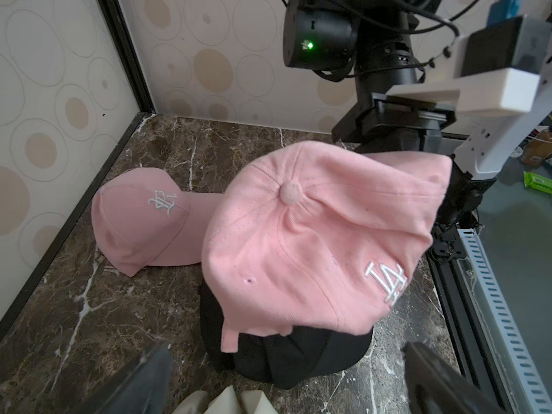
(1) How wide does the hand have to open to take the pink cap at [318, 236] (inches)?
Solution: about 4.2 in
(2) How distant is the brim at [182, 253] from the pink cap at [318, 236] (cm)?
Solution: about 35.9 cm
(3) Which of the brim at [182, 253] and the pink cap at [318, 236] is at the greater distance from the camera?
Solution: the brim
